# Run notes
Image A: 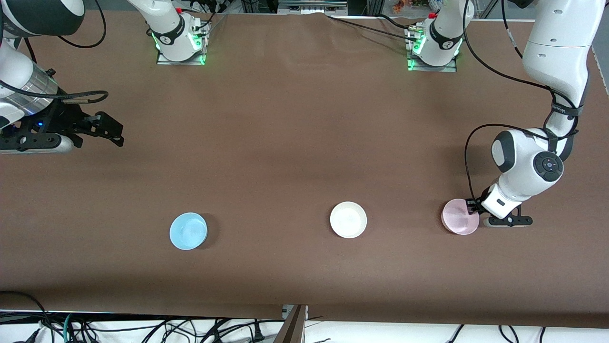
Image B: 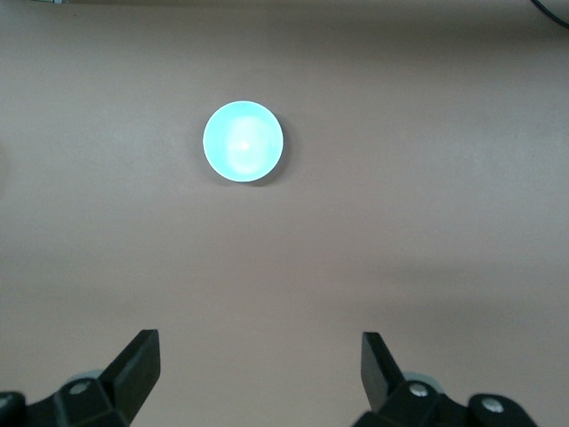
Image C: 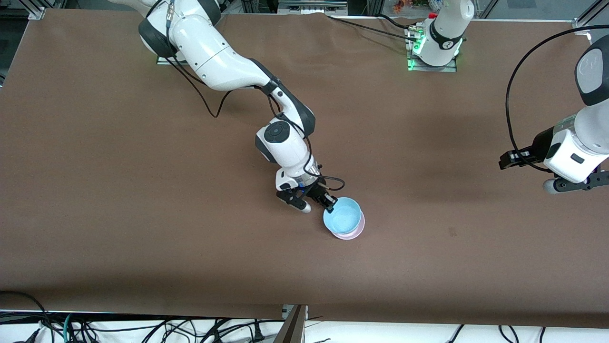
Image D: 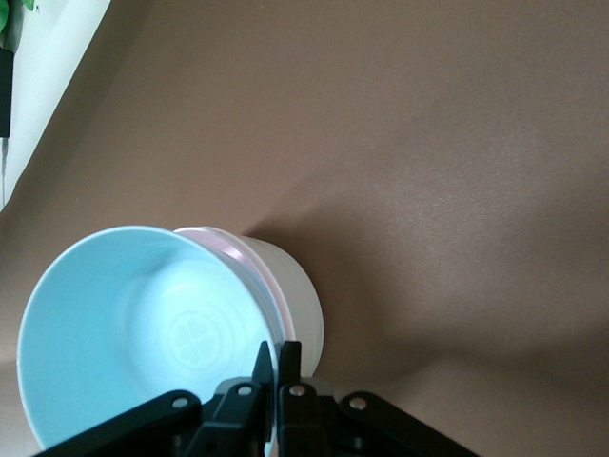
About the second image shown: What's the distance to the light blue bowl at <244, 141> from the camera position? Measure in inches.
22
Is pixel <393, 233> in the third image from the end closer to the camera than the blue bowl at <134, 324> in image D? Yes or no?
No
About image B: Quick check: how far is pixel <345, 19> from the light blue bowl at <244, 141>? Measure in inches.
10
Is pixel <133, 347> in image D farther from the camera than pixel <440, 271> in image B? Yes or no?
No
